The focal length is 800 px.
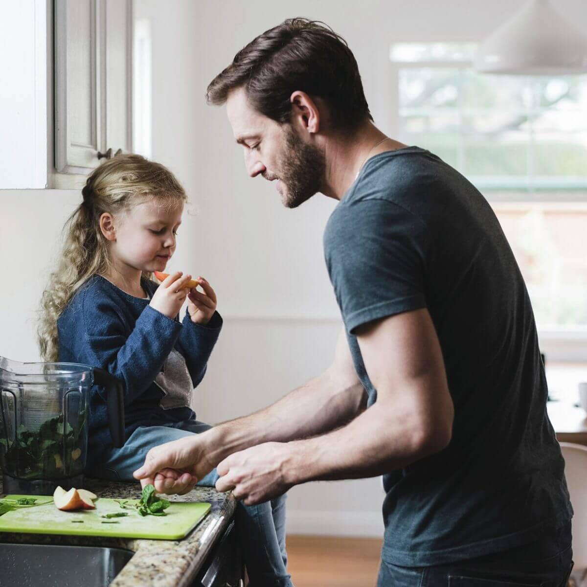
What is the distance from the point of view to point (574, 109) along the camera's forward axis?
12.7ft

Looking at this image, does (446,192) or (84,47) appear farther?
(84,47)

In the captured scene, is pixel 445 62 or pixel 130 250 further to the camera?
pixel 445 62

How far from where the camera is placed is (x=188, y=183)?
367cm

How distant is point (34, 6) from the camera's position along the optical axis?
153 centimetres

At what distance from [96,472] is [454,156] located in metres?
2.77

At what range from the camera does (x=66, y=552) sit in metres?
1.25

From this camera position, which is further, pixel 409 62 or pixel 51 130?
pixel 409 62

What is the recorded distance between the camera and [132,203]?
1.79 m

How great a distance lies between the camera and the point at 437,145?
3.86 m

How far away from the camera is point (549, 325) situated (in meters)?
4.06

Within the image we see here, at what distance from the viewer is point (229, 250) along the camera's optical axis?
374cm

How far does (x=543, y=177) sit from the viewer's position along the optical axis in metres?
3.86

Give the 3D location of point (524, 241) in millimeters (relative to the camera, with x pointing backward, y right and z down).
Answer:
(-4250, 1228, -277)

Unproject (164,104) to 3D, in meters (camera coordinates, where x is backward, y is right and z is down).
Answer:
(-3.21, -0.52, -0.76)

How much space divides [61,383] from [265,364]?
2349 millimetres

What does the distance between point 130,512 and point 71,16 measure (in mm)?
986

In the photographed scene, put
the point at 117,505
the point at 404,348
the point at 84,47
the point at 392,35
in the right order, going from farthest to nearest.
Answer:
the point at 392,35, the point at 84,47, the point at 117,505, the point at 404,348

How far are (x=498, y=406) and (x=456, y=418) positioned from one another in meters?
0.06

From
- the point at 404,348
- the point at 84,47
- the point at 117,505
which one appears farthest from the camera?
the point at 84,47

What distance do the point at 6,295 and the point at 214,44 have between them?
2.05 metres

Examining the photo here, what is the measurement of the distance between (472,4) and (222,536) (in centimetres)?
304

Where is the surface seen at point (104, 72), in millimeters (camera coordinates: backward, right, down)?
(-1905, -451, -528)
